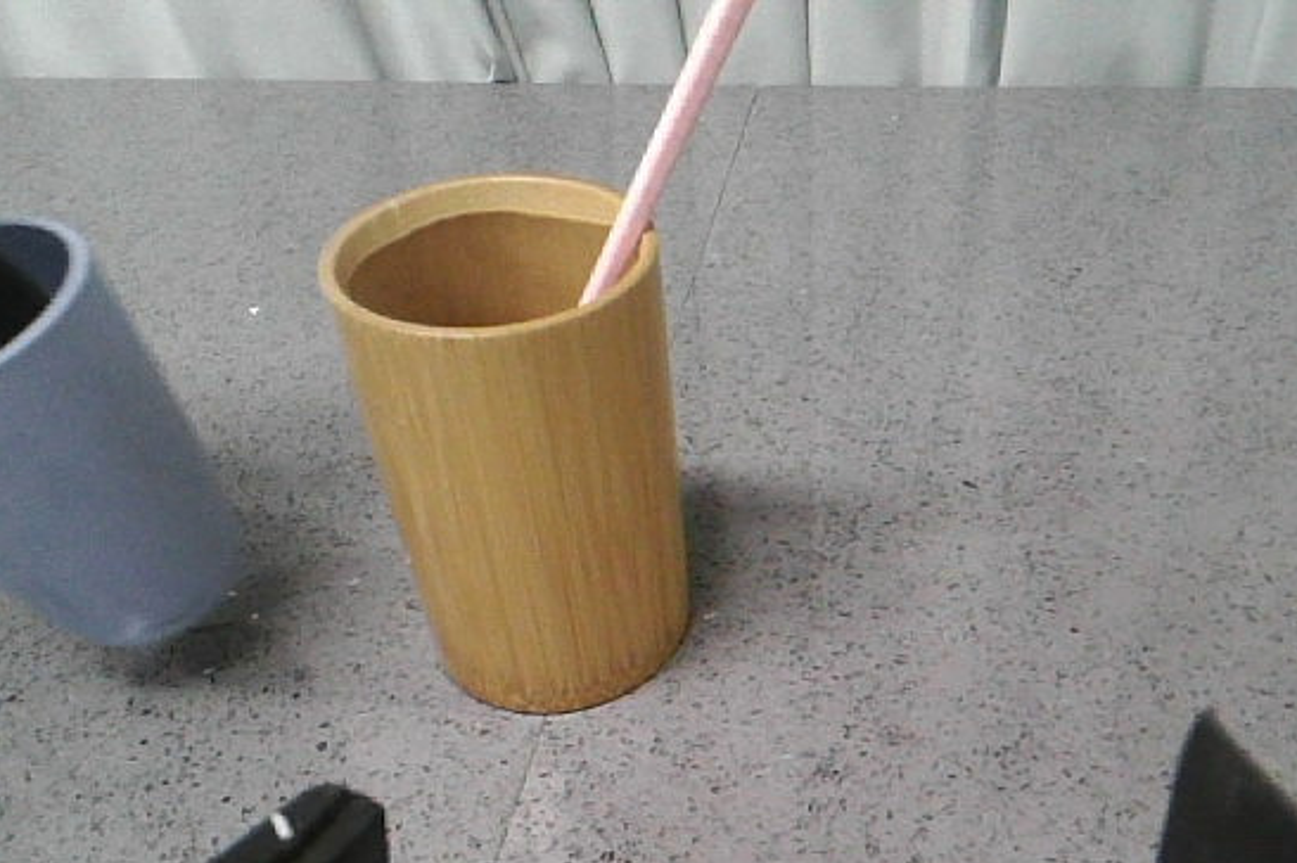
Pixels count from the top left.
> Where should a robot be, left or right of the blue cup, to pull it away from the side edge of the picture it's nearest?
right
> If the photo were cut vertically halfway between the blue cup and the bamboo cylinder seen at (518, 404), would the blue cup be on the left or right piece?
left
